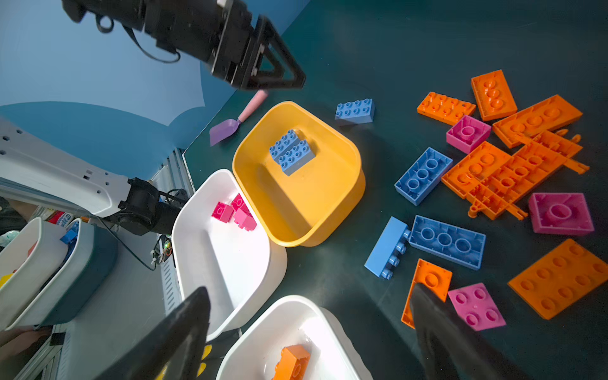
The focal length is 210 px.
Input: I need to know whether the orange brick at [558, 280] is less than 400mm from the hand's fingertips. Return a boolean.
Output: True
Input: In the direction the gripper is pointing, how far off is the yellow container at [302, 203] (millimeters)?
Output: 240
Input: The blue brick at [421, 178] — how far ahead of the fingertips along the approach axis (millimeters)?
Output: 169
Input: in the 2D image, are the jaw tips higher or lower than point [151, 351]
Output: Higher
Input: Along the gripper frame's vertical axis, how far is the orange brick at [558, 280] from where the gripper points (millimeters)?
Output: down by 71
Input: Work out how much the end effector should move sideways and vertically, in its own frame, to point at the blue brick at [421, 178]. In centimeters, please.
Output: right by 14.5, down by 3.4
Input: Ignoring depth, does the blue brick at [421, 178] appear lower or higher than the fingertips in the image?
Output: Higher
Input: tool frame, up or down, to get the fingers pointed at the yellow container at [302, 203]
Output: down
